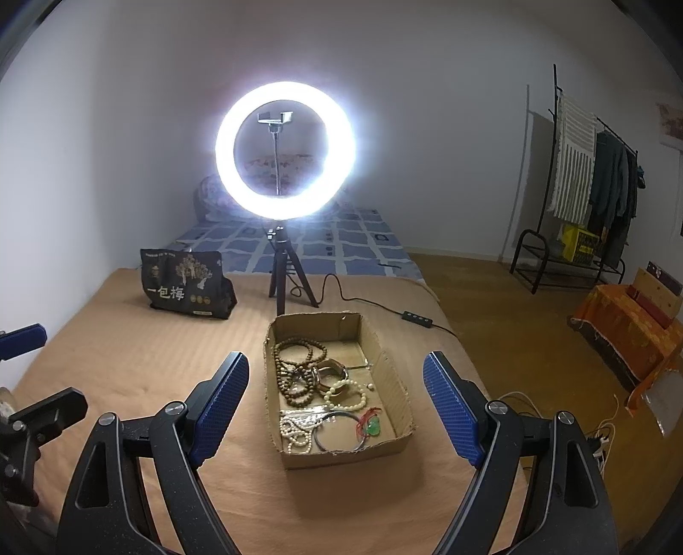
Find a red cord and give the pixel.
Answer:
(361, 426)

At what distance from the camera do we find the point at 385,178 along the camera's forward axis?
1634 millimetres

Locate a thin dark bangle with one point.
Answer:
(341,431)

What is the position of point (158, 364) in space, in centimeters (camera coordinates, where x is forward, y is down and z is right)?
(38.7, 14.8, -32.6)

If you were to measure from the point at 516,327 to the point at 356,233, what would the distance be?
3.115 ft

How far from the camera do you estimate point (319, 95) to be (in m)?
0.354

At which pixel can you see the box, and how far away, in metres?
(386, 376), 0.368 metres

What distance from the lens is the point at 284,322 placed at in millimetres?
455

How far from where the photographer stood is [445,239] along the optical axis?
1.852 m

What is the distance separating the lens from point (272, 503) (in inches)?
8.66

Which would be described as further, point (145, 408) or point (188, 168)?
point (188, 168)

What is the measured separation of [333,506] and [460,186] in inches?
76.37

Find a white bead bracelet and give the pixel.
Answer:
(295, 431)

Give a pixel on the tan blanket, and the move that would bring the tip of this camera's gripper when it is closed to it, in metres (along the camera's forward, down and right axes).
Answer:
(127, 354), offset (0.257, 0.104, -0.414)

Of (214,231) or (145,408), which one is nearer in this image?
(145,408)

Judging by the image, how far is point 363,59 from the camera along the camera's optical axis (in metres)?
1.215

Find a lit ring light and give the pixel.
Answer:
(284, 149)

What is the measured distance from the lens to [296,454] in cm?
22.9

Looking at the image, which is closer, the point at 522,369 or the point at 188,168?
the point at 522,369

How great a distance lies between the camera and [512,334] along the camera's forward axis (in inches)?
41.42

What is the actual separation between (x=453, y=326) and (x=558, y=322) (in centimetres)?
77.4

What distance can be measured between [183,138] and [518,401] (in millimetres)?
1760

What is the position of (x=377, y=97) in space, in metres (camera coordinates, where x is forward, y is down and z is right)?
(1.357, -1.189, 0.262)
